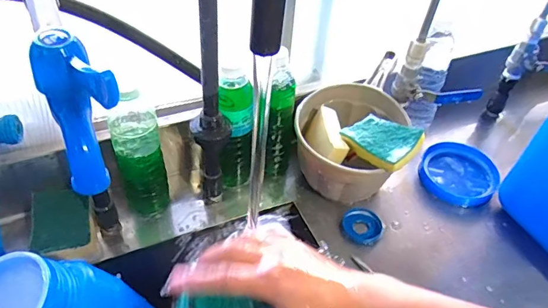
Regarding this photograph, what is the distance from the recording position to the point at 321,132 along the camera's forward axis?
0.652 m

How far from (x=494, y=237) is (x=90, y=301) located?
0.545 metres

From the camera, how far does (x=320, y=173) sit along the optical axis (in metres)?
0.620

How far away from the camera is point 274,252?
38.9 cm

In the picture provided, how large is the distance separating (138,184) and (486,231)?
1.646 ft

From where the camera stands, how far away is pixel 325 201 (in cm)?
67.6

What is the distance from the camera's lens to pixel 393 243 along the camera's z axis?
24.88 inches

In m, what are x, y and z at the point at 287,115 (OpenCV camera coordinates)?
(0.020, -0.055, 0.643)

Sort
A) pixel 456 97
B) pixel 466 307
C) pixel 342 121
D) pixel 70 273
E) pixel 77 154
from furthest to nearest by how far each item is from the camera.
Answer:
pixel 342 121, pixel 456 97, pixel 70 273, pixel 466 307, pixel 77 154

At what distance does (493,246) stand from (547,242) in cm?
6.7

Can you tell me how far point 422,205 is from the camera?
684mm

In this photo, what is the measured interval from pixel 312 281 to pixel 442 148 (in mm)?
470

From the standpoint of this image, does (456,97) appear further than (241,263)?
Yes

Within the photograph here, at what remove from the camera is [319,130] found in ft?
2.159

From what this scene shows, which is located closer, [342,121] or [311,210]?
[311,210]

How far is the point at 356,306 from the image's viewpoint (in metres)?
0.354

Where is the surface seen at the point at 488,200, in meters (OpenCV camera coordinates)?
(0.329, 0.071, 0.683)

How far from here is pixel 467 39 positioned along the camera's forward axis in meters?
0.805

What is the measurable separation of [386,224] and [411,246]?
4.8 centimetres

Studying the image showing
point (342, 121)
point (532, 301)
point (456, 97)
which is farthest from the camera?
point (342, 121)

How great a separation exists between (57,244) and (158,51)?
30.5cm

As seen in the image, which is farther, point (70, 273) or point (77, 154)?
point (70, 273)

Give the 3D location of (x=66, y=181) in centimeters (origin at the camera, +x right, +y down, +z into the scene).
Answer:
(-28.0, 3.7, 60.0)
